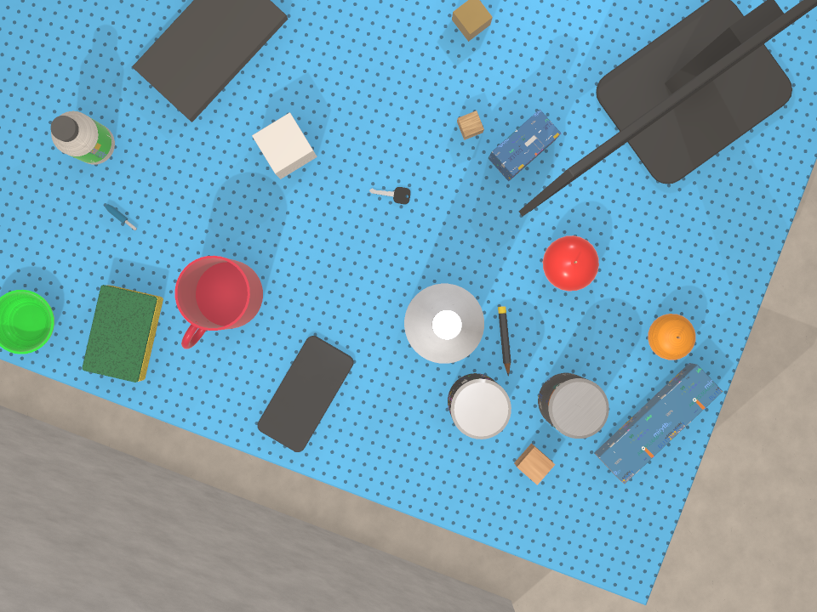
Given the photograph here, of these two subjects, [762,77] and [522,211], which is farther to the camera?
[762,77]

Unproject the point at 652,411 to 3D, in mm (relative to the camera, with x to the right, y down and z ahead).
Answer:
(314, 136, 1307)

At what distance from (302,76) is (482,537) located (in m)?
0.656

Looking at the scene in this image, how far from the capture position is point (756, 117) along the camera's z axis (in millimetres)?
1336

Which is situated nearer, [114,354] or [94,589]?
[114,354]

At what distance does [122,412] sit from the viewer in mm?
2258

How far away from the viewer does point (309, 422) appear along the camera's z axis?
1.338 m

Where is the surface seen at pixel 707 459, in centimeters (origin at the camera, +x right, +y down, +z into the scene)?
(66.5, 34.2, 225.8)

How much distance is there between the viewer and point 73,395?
225.8cm

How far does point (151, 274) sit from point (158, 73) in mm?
263

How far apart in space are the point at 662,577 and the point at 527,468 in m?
1.106

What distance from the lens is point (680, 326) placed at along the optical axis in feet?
4.241

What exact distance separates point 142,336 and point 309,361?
0.711 feet

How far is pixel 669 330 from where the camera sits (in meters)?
1.292

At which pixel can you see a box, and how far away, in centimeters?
(524,144), 128.6 centimeters

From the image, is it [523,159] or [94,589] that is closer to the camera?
[523,159]

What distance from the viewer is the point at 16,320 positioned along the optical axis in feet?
4.402

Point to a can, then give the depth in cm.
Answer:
[479, 406], 123.6 cm

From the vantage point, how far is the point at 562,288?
1.303 meters
